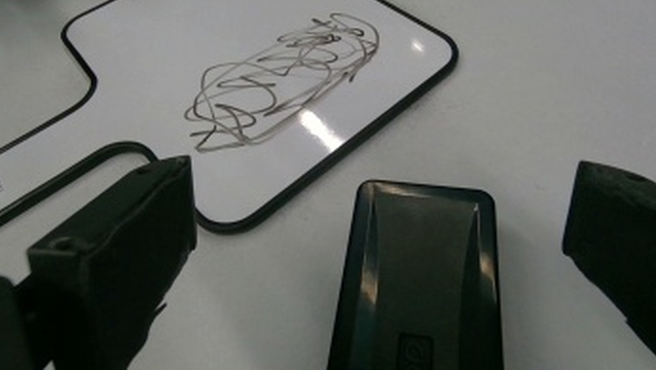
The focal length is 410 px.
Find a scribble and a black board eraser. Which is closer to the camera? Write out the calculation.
Scribble: pixel (260, 90), depth ≈ 21.6 cm
Black board eraser: pixel (416, 317), depth ≈ 12.3 cm
Depths: 12.3 < 21.6
Closer to the camera: black board eraser
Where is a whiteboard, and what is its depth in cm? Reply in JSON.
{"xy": [253, 61], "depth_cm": 22.9}
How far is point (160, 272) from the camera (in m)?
0.07
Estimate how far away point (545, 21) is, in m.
0.24
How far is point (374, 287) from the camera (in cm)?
13.0
